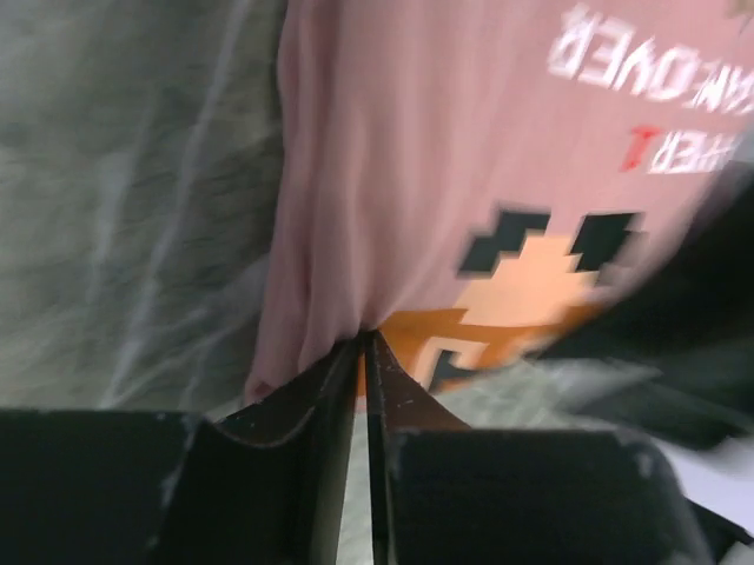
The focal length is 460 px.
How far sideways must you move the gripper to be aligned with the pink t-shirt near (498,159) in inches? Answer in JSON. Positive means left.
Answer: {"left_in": -1.5}
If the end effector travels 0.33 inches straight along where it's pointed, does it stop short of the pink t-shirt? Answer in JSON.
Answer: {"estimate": true}
